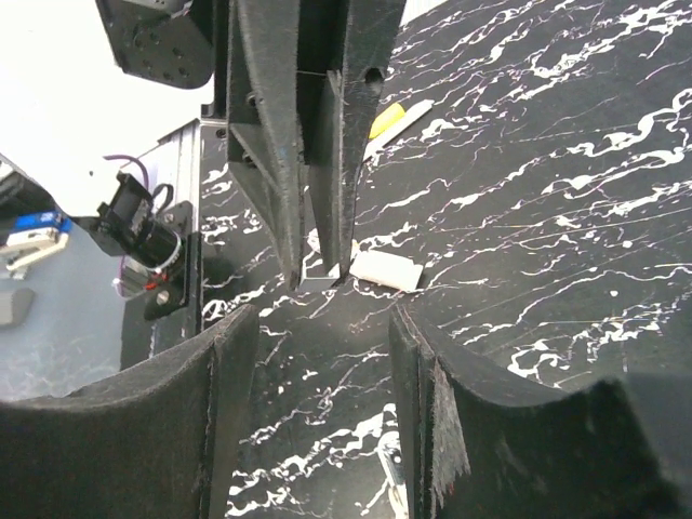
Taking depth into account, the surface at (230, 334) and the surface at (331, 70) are 11 centimeters apart.
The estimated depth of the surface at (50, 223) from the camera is 77 centimeters.
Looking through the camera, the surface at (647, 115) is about 42 centimeters away.
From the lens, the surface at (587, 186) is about 40 centimeters away.
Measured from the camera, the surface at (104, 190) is 48 centimeters away.
